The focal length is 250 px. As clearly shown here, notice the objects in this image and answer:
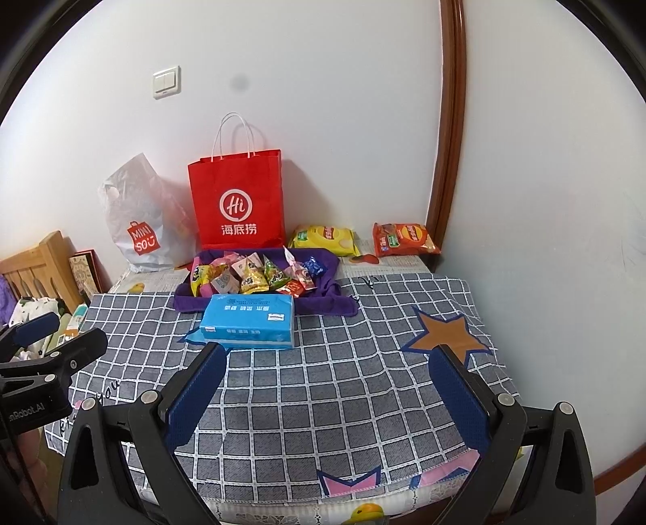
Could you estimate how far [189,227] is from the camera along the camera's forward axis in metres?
0.599

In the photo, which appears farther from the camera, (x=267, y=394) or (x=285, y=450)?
(x=267, y=394)

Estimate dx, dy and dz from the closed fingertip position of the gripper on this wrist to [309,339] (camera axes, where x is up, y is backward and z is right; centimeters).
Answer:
(-7.6, -29.8, -3.2)

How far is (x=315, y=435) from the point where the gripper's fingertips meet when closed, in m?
0.233

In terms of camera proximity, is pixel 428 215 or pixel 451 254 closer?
pixel 451 254

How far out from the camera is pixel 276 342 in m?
0.391

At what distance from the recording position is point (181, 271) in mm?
586

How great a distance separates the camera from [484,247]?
1.753ft

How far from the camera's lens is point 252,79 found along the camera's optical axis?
469 millimetres

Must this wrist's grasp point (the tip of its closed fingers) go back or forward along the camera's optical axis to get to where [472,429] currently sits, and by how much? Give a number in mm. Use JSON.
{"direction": "back", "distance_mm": 67}

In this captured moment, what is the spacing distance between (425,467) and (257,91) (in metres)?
0.823

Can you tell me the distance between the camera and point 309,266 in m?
0.551

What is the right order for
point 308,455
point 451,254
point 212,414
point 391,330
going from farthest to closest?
point 451,254 → point 391,330 → point 212,414 → point 308,455

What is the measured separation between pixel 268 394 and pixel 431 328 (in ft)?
1.046

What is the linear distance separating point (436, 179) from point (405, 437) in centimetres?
68.5

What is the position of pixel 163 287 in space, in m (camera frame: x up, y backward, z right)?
(-0.031, -0.528, -0.412)

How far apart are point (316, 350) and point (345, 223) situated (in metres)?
0.444

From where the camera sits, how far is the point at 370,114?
22.09 inches

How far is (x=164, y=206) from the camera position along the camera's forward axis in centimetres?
51.2

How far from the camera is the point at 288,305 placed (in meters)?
0.415

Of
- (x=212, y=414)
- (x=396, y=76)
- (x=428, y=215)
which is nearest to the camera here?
(x=212, y=414)

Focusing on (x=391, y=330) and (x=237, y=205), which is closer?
(x=391, y=330)

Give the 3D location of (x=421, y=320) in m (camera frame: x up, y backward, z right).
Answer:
(-0.090, -0.467, 0.186)

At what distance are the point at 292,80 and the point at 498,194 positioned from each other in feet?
1.889

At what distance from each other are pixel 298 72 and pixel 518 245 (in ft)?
2.164

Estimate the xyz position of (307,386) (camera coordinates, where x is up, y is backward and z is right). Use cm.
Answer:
(-16.7, -34.7, -3.0)

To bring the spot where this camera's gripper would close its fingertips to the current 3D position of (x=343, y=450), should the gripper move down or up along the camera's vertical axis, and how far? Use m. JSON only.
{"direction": "down", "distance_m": 0.190}
